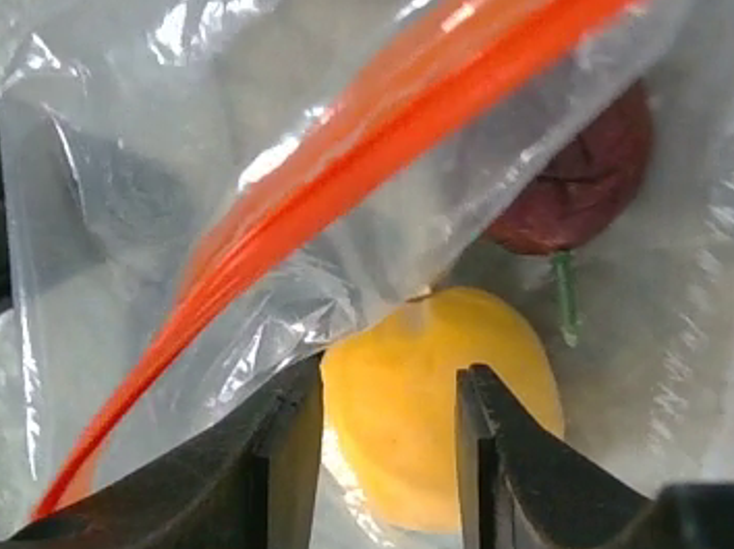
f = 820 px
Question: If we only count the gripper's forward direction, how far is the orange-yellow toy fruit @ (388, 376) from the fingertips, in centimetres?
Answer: About 1.6 centimetres along the axis.

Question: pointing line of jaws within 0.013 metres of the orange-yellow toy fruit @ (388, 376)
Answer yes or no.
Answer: no

